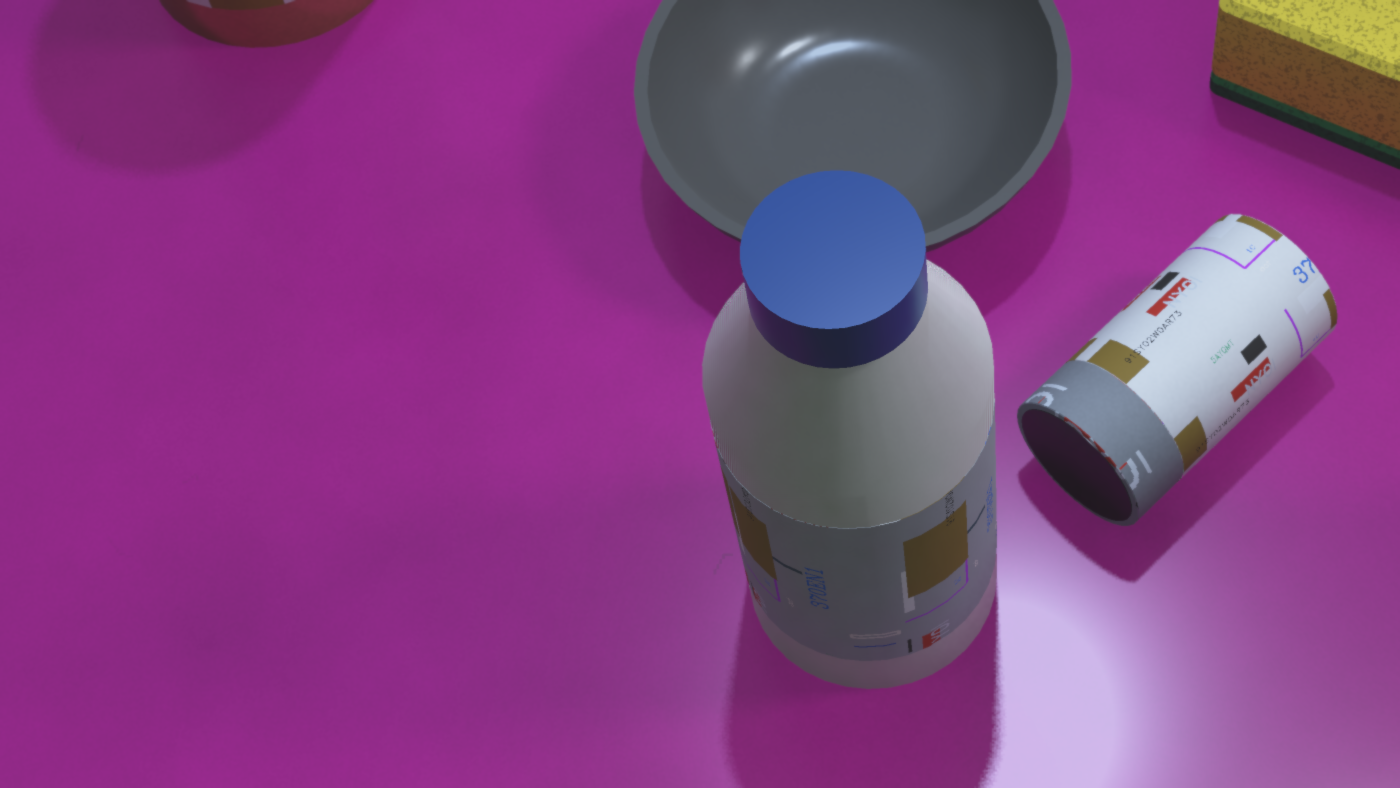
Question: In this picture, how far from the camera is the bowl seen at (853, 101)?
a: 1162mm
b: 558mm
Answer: b: 558mm

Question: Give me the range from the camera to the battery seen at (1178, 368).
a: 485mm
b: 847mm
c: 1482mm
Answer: a: 485mm

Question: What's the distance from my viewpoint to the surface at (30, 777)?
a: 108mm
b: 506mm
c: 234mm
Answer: b: 506mm

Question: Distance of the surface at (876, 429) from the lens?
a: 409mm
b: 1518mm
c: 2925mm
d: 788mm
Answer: a: 409mm

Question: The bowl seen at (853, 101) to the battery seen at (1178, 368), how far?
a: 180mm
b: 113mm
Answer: b: 113mm

